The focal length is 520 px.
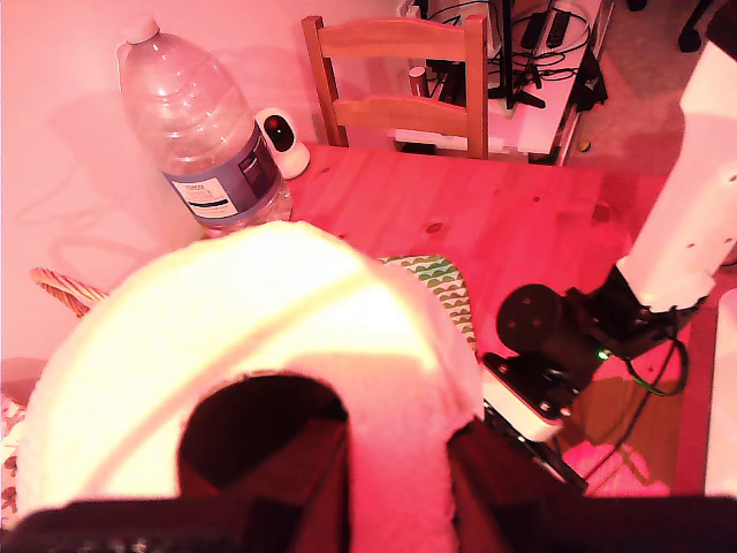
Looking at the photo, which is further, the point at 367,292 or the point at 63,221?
the point at 63,221

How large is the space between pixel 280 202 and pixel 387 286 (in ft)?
2.475

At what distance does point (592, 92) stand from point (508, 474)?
2.196m

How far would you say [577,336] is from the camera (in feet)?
1.451

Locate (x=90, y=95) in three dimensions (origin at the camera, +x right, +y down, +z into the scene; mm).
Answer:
(-355, -233, 650)

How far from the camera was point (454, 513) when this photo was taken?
98 millimetres

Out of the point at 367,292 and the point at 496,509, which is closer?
the point at 496,509

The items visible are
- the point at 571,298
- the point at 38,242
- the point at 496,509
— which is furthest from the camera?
the point at 38,242

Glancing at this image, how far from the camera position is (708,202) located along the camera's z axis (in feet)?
1.142

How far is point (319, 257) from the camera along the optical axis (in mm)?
106

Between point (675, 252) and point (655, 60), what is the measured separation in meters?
2.246

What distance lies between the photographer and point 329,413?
0.361 feet

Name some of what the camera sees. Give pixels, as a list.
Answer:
- water bottle [202, 128]

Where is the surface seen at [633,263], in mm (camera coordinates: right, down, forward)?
(211, -16, 429)

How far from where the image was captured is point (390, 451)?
0.096 m

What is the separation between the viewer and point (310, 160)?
3.134 feet

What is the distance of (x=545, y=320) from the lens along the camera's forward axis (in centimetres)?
43.3

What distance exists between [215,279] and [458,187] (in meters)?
0.755
